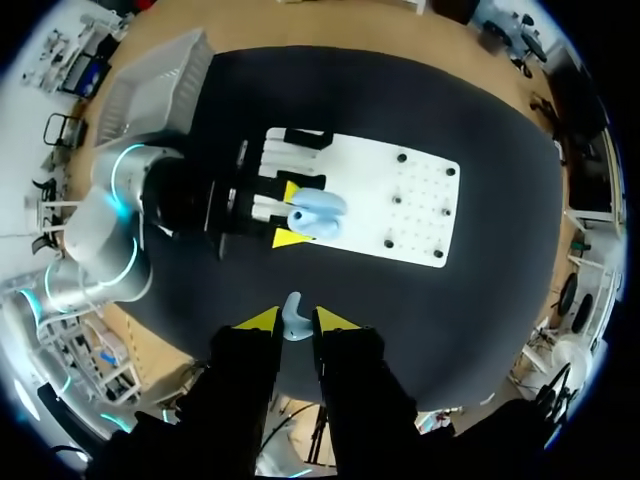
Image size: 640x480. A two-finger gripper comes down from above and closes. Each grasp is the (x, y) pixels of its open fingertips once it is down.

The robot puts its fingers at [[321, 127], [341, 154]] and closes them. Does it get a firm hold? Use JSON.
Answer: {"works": true}

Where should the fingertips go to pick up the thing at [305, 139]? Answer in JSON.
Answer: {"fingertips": [[307, 155], [313, 128]]}

